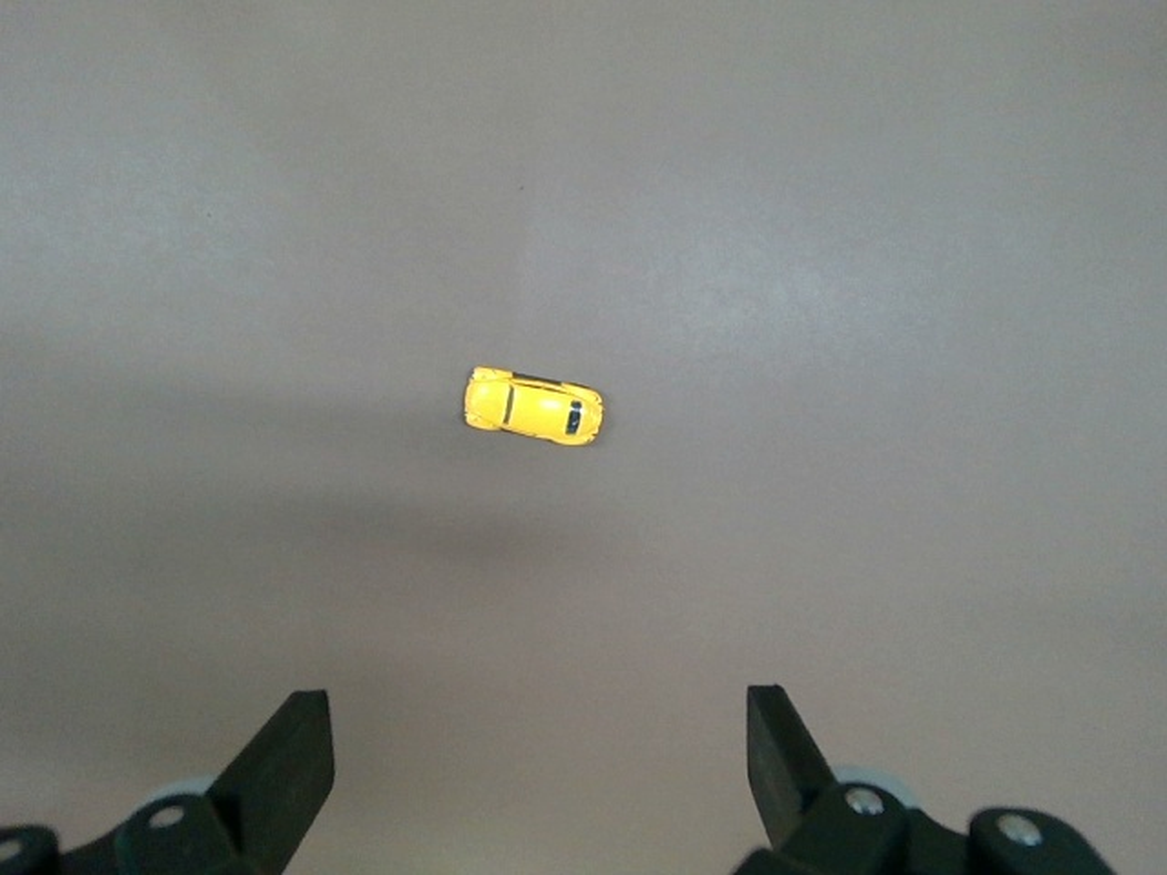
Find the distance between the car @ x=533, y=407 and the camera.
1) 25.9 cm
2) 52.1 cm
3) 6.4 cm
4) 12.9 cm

2

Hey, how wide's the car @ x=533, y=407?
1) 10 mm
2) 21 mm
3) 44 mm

3

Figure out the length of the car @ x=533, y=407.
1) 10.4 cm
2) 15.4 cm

1

